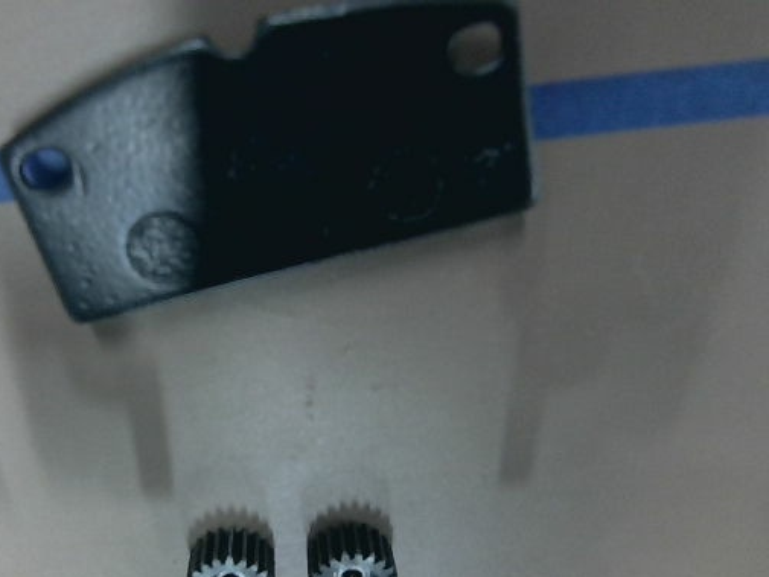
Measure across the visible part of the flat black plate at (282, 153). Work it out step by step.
Real size ≈ 8.8 cm
Edges: (21, 211), (521, 82)
Size in pixels = sqrt((521 - 21)^2 + (211 - 82)^2) = 516 px
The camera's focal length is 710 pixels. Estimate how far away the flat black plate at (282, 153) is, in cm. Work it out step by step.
Depth = focal length * real size / size in pixels = 710 * 8.8 / 516 = 12.1 cm
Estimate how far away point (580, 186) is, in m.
0.13
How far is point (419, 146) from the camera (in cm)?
12.1
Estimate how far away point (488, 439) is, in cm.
16.2
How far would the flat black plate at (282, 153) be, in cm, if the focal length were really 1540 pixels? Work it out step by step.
Depth = focal length * real size / size in pixels = 1540 * 8.8 / 516 = 26.3 cm
